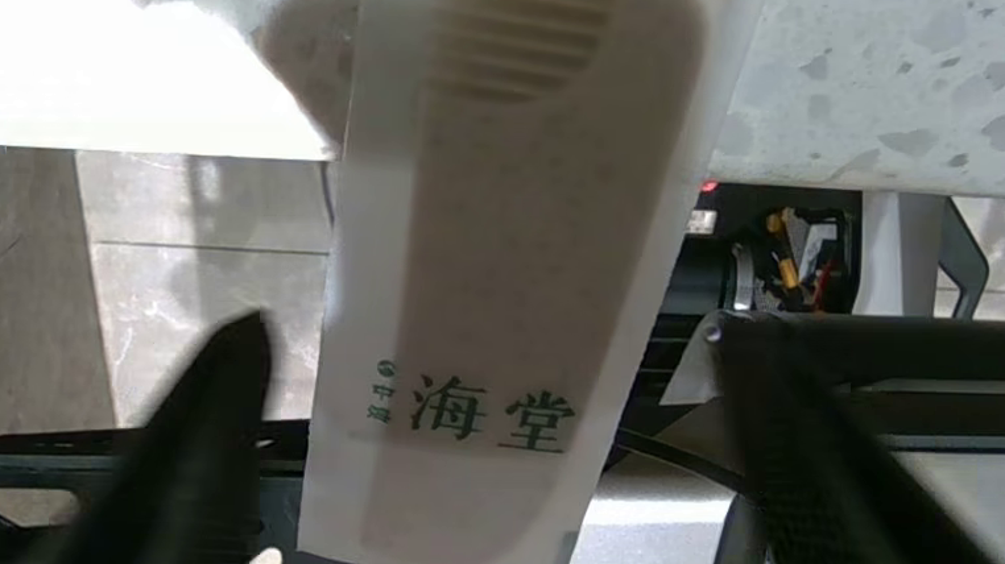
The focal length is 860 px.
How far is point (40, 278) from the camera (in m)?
0.920
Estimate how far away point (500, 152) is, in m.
0.091
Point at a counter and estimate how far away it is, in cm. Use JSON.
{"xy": [876, 74], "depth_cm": 8.9}
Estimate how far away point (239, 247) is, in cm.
104.6
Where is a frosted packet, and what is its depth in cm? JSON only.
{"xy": [495, 453], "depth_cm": 11.1}
